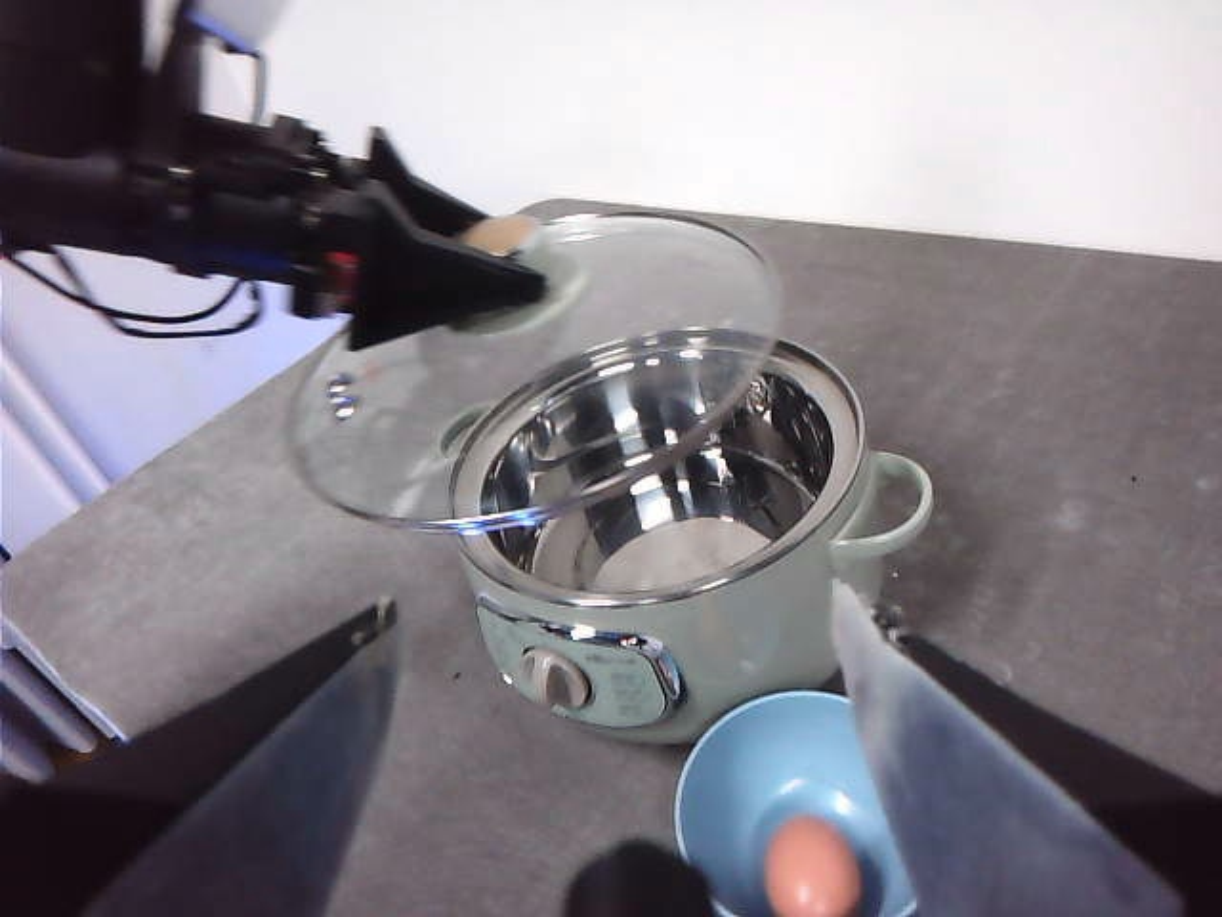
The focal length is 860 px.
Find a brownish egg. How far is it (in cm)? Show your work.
Pixel: (816, 866)
Opposite edges: (764, 866), (858, 866)
Apparent span = 858 - 764 = 94 px
True span ≈ 4.2 cm
Distance = focal length * true span / apparent span = 860 * 4.2 / 94 = 38.4 cm
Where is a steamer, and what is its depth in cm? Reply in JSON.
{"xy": [755, 608], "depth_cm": 40.4}
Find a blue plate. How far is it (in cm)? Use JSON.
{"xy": [736, 812], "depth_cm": 42.7}
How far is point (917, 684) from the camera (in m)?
0.105
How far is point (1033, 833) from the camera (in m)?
0.084
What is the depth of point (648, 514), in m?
0.578
